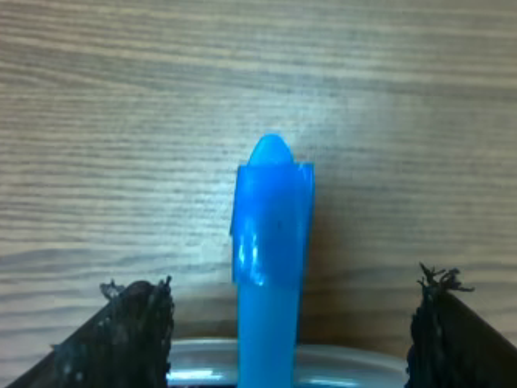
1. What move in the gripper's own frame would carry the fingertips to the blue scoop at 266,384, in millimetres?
Travel 10 millimeters left, 63 millimeters down and 33 millimeters forward.
